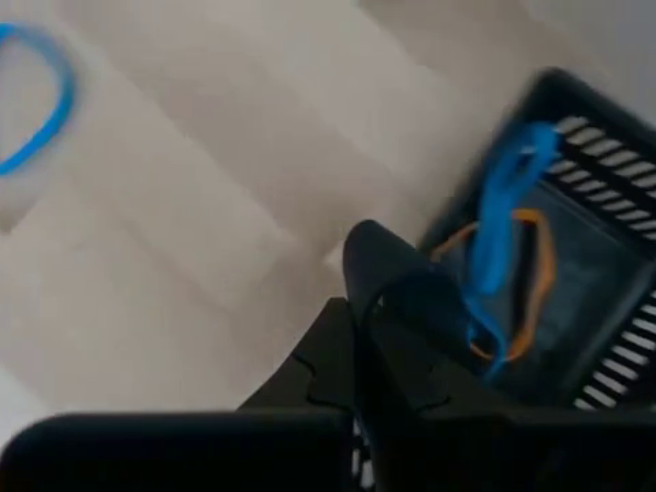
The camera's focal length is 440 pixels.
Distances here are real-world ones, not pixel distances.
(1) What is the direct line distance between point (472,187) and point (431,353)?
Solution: around 10.8 cm
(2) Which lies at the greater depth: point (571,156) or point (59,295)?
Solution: point (59,295)
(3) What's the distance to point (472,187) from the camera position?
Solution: around 17.0 cm
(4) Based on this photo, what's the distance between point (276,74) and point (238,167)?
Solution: around 4.5 cm
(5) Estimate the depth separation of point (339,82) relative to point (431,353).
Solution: around 11.9 cm
